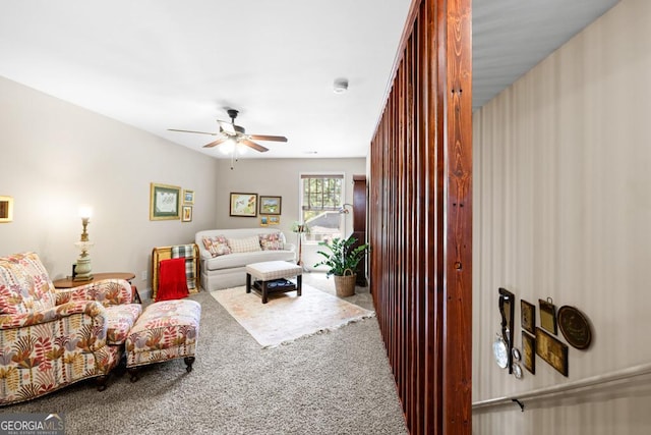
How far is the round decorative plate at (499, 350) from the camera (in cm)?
236.1
